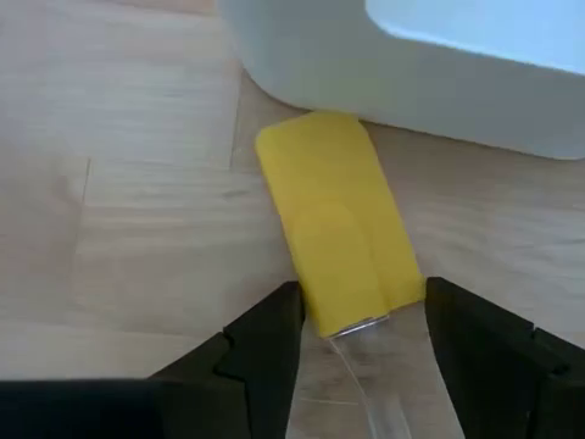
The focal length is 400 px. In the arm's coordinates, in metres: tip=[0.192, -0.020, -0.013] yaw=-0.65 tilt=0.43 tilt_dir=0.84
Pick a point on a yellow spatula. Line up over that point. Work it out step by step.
Yellow spatula: pixel (338, 254)
Where the gripper would land: (359, 292)
Error right in the picture ≈ -0.006 m
Error up in the picture ≈ 0.011 m
Picture right, in the arm's axes = (cos(yaw), sin(yaw)) = (cos(-0.65), sin(-0.65)) = (0.796, -0.605)
Picture up, in the arm's axes = (-sin(yaw), cos(yaw)) = (0.605, 0.796)
Move = error right × picture right + error up × picture up = -0.006 × (0.796, -0.605) + 0.011 × (0.605, 0.796) = (0.002, 0.012) m
New position = tip + move = (0.192, -0.020) + (0.002, 0.012) = (0.194, -0.008) m
Length of the move = √(0.002² + 0.012²) = 0.012 m
Already lined up (within 0.02 m)? 0.012 < 0.02, so yes
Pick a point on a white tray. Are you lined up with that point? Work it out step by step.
White tray: pixel (464, 73)
Where the gripper would land: (359, 292)
Error right in the picture ≈ 0.016 m
Error up in the picture ≈ 0.044 m
Picture right, in the arm's axes = (cos(yaw), sin(yaw)) = (cos(-0.65), sin(-0.65)) = (0.796, -0.605)
Picture up, in the arm's axes = (-sin(yaw), cos(yaw)) = (0.605, 0.796)
Move = error right × picture right + error up × picture up = 0.016 × (0.796, -0.605) + 0.044 × (0.605, 0.796) = (0.039, 0.025) m
New position = tip + move = (0.192, -0.020) + (0.039, 0.025) = (0.231, 0.005) m
Length of the move = √(0.039² + 0.025²) = 0.046 m
Lined up (within 0.02 m)? 0.046 ≥ 0.02, so no
